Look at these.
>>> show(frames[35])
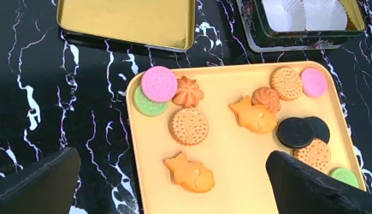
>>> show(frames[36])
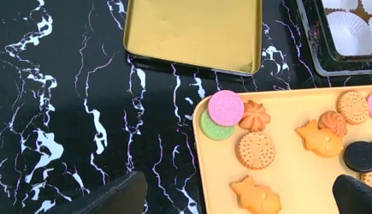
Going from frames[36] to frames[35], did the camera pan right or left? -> right
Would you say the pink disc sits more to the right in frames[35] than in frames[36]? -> no
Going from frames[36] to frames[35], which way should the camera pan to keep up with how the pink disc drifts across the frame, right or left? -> left
